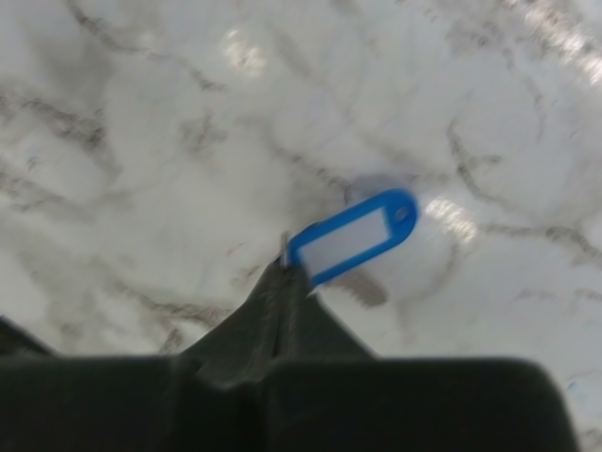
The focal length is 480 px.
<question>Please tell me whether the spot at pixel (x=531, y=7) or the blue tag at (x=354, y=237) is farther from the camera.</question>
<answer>blue tag at (x=354, y=237)</answer>
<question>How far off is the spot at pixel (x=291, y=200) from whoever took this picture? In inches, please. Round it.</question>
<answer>7</answer>
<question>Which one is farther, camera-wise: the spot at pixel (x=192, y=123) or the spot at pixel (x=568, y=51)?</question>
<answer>spot at pixel (x=192, y=123)</answer>
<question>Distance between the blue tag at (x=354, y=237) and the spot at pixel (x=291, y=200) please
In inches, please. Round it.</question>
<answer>1</answer>
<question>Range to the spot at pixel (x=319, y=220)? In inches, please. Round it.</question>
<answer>7</answer>
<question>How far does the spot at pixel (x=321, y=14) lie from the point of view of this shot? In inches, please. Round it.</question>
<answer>5</answer>
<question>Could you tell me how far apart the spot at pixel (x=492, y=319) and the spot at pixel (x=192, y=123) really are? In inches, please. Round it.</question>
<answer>5</answer>
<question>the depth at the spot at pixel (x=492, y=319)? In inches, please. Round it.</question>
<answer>7</answer>
